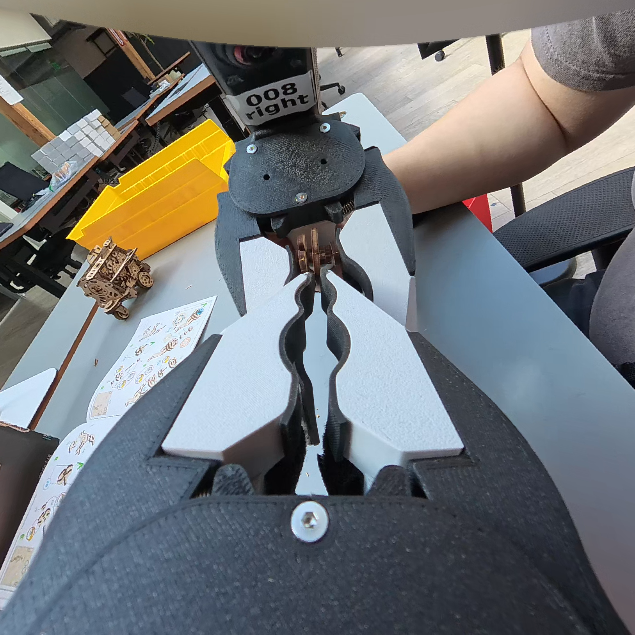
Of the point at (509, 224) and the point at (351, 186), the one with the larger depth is the point at (509, 224).
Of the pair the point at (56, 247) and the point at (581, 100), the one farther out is the point at (56, 247).
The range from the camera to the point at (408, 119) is 199 cm.
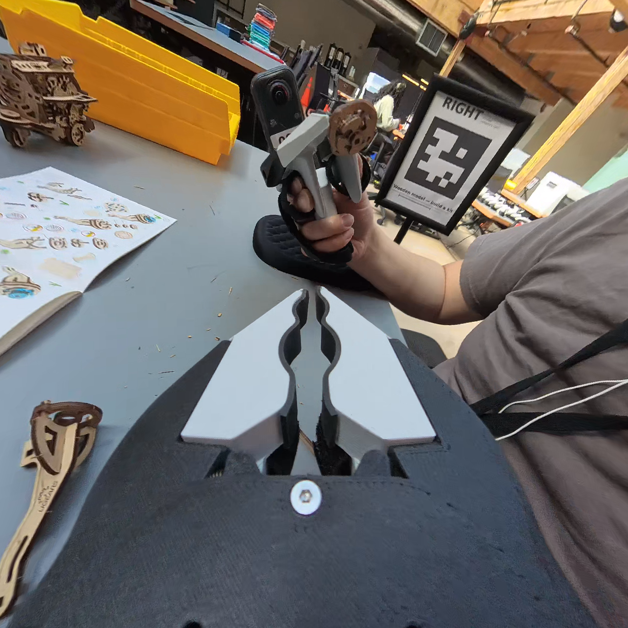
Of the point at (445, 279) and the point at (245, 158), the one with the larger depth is the point at (245, 158).
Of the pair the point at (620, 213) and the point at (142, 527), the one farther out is the point at (620, 213).
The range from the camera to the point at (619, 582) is 18 cm.
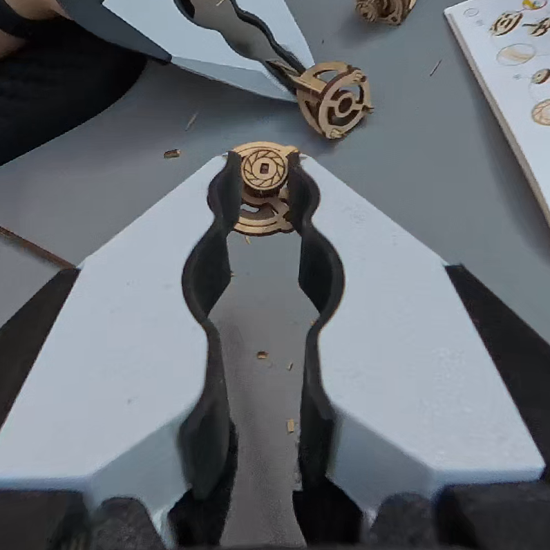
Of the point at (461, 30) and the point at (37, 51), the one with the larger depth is the point at (37, 51).
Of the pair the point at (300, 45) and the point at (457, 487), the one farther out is the point at (300, 45).
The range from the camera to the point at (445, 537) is 7 cm.
